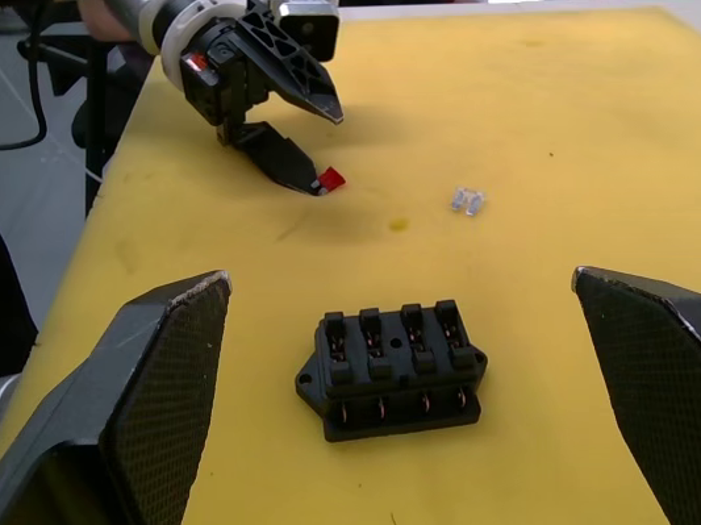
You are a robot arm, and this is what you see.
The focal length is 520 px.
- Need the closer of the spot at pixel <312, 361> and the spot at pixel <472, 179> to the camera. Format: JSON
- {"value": "spot at pixel <312, 361>"}
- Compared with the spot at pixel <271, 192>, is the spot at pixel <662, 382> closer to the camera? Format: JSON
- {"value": true}
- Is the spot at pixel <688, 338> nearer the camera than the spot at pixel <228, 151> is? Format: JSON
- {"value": true}
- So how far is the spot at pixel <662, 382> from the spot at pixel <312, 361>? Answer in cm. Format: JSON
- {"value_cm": 16.5}
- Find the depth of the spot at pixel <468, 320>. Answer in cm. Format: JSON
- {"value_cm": 24.9}
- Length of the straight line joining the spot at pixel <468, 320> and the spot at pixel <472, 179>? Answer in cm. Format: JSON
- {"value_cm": 11.7}
